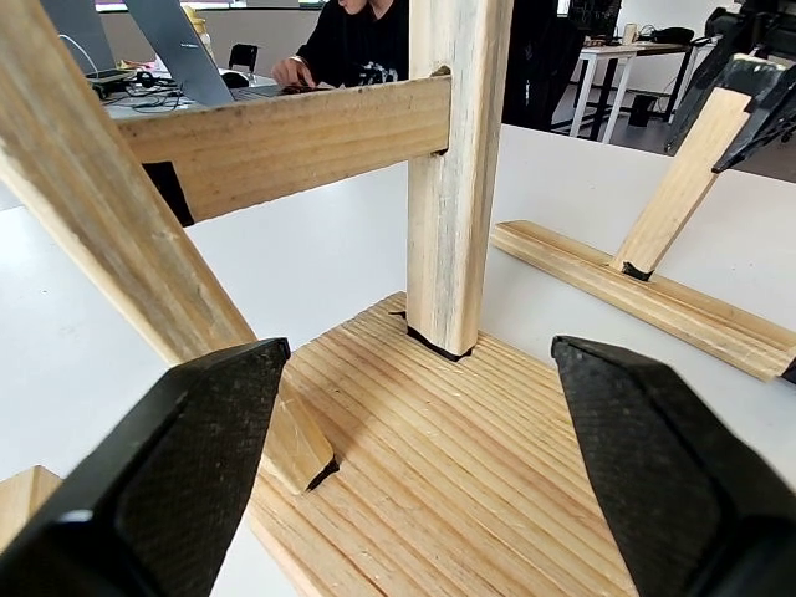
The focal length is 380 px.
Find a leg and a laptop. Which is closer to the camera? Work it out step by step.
Leg: pixel (463, 34), depth ≈ 13.2 cm
Laptop: pixel (205, 81), depth ≈ 71.8 cm
Compare the depths: 13.2 < 71.8
Closer to the camera: leg
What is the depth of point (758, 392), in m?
0.21
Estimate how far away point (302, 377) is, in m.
0.18
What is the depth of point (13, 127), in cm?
6.0
